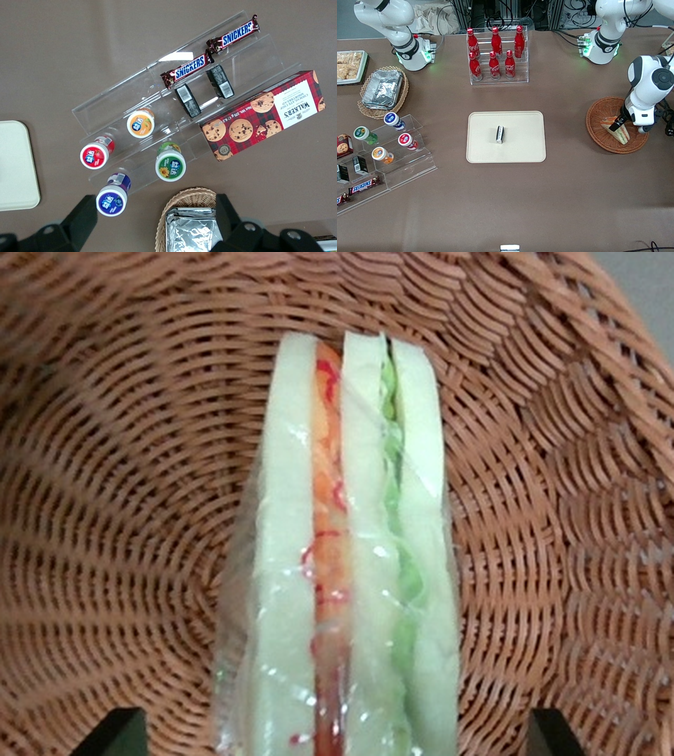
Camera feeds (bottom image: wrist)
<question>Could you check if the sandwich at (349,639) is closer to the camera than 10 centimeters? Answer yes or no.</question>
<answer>No</answer>
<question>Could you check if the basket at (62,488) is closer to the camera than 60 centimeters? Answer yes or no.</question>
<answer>Yes</answer>
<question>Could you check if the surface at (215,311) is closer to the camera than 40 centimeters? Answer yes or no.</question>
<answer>Yes</answer>
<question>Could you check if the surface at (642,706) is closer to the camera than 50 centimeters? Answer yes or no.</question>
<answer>Yes</answer>
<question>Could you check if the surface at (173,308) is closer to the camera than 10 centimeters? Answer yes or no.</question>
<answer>No</answer>
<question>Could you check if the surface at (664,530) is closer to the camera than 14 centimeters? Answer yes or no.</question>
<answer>No</answer>
